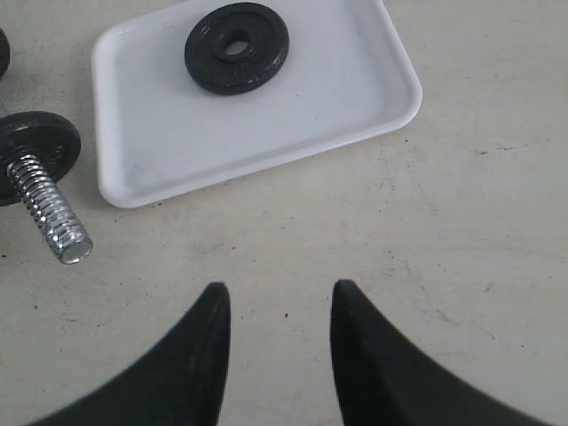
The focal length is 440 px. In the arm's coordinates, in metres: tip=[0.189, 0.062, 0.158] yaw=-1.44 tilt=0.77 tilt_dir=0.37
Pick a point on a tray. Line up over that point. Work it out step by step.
Tray: at (172, 138)
Where the gripper would land: (336, 348)
Gap right in the image ≈ -0.132 m
Gap up in the image ≈ 0.166 m
Image right, in the arm's axes = (cos(yaw), sin(yaw)) = (cos(-1.44), sin(-1.44)) = (0.130, -0.991)
Image up, in the arm's axes = (-sin(yaw), cos(yaw)) = (0.991, 0.130)
Move = gap right × image right + gap up × image up = -0.132 × (0.130, -0.991) + 0.166 × (0.991, 0.130) = (0.147, 0.152) m
New position = tip + move = (0.189, 0.062) + (0.147, 0.152) = (0.336, 0.214) m
Length of the move = √(0.147² + 0.152²) = 0.211 m
Lined up to begin with (within 0.02 m)? 0.211 ≥ 0.02, so no
